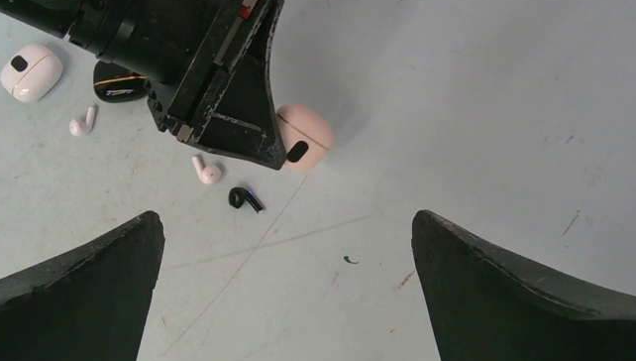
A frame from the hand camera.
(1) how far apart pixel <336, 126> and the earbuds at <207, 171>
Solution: Approx. 0.118 m.
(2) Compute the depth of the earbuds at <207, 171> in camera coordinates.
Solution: Approx. 0.359 m.
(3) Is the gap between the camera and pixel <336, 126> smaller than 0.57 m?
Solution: Yep.
